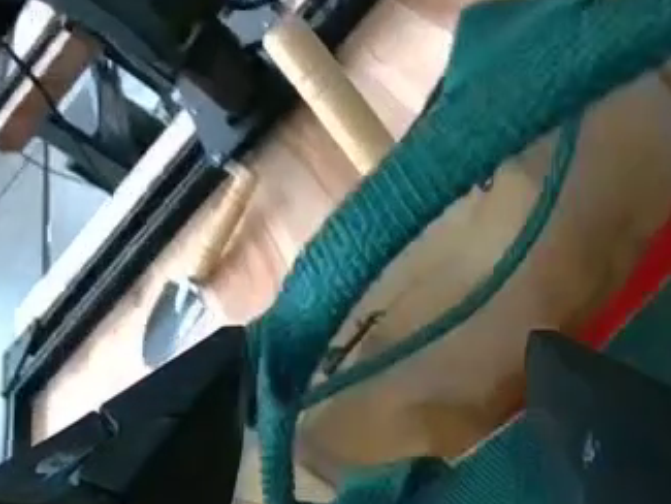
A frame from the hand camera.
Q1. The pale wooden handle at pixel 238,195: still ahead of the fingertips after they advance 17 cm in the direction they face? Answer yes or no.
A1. yes

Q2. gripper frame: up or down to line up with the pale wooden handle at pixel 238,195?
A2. down

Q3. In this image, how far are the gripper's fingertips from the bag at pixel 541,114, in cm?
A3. 5.0

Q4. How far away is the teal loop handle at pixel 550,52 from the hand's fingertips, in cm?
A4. 5.6

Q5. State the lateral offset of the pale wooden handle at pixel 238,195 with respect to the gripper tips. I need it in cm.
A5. 8.6 left

